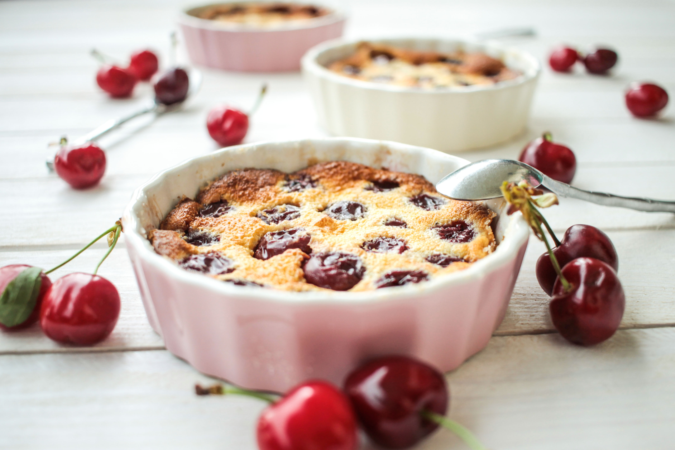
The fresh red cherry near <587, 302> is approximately 0.9 inches in width.
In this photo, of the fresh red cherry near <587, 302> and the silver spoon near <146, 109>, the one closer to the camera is the fresh red cherry.
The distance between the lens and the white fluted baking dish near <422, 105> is 16.7 inches.
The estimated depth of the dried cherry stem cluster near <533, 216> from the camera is 11.0 inches.
